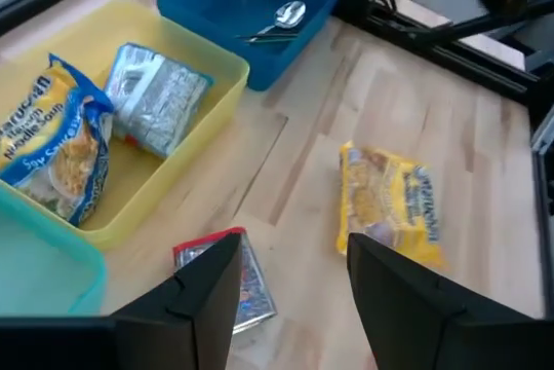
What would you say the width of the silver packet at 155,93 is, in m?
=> 0.099 m.
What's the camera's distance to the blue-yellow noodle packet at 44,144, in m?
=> 0.291 m.
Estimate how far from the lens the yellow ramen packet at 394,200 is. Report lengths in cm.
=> 36.2 cm.
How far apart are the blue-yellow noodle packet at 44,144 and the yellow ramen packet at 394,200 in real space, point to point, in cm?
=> 34.7 cm.
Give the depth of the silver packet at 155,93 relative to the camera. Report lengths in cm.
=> 34.4 cm.
